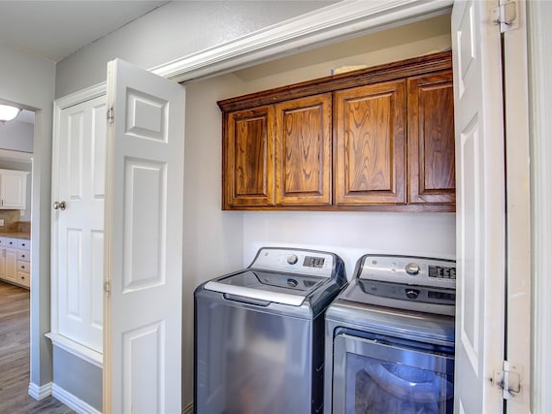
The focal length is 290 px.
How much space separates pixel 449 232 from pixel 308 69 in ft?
4.61

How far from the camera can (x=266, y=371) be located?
1.47 meters

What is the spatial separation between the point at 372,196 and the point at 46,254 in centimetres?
219

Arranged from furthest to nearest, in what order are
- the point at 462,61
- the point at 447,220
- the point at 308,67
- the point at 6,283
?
the point at 6,283, the point at 308,67, the point at 447,220, the point at 462,61

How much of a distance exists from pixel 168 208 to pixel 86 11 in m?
1.16

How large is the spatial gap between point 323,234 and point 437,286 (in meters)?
0.73

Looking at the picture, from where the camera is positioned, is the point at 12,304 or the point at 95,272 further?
the point at 12,304

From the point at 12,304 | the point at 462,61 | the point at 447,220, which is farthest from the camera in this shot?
the point at 12,304

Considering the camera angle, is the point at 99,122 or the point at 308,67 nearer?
the point at 99,122

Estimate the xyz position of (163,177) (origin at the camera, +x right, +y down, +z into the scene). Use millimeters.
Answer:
(-561, -144, 1427)

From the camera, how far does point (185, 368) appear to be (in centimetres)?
181

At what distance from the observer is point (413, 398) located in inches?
48.2

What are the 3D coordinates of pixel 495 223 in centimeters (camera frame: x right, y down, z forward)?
(46, 3, 63)

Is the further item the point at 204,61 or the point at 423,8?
the point at 204,61

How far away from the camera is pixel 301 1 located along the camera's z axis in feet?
3.67

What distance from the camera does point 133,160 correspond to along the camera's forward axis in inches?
50.2

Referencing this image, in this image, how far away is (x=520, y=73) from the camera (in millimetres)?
617

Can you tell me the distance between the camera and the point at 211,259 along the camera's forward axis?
199cm

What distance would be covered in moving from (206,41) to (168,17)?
1.07 ft

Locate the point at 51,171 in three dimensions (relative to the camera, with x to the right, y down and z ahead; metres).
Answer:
(-1.58, -0.25, 1.98)

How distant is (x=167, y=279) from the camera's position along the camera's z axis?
1439mm

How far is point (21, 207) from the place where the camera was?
5.59 metres

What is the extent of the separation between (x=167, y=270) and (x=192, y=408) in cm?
103
